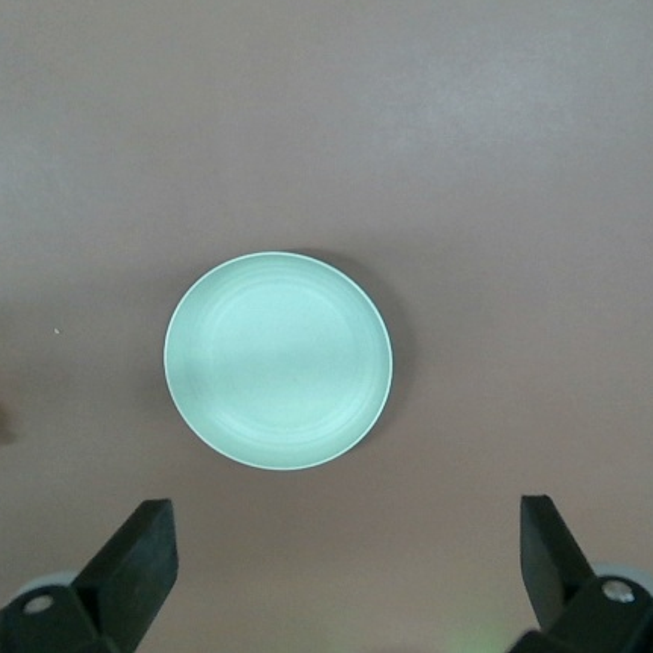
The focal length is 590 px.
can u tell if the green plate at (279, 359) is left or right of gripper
The green plate at (279, 359)? left.
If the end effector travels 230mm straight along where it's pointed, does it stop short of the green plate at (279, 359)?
Yes
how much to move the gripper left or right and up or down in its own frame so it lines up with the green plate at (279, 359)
It's 94mm to the left and 58mm down.
